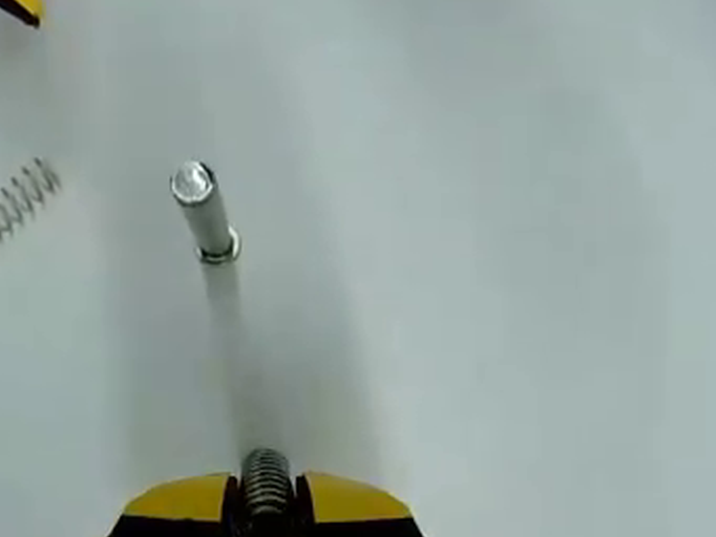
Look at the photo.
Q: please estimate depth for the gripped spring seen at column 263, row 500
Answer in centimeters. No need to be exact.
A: 10 cm
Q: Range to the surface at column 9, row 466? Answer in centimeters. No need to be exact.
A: 12 cm
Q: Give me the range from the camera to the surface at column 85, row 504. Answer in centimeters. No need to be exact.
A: 12 cm
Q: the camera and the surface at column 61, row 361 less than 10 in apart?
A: Yes
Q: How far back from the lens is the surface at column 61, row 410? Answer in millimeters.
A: 127 mm
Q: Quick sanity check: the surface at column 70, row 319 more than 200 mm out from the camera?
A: No
